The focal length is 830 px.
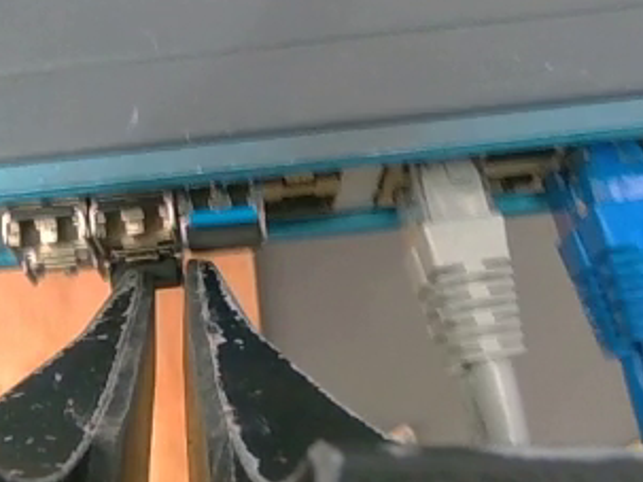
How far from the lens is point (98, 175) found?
0.416 feet

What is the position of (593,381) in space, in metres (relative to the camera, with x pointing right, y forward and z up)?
(0.124, 0.417, -0.064)

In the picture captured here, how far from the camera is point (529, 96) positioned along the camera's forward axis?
0.444 feet

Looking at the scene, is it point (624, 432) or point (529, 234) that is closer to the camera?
point (624, 432)

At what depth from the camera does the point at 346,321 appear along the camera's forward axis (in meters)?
0.424

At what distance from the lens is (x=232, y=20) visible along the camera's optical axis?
137 mm

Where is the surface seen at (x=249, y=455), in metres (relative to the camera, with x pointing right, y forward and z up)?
(-0.006, 0.071, -0.018)

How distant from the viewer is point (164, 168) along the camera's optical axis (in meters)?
0.128

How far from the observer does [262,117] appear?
0.430 feet

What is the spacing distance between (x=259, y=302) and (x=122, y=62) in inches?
11.79

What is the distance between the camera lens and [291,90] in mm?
133

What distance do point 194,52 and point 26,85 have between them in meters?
0.028

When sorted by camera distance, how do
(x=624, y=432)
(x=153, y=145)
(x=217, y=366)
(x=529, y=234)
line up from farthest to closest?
(x=529, y=234) → (x=624, y=432) → (x=153, y=145) → (x=217, y=366)

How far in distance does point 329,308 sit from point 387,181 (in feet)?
0.921

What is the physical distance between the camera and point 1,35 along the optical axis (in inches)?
5.23

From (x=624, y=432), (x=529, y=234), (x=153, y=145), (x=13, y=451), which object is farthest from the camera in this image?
(x=529, y=234)

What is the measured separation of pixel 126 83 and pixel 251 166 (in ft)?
0.082

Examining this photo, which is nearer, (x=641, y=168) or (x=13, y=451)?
(x=13, y=451)

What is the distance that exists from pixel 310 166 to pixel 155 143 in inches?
0.97

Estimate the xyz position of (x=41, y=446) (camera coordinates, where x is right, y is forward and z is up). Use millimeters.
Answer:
(-25, 72, -18)

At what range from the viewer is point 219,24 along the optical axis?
0.447 feet

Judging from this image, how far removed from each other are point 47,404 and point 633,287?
9.5cm

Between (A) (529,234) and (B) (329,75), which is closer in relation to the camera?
(B) (329,75)
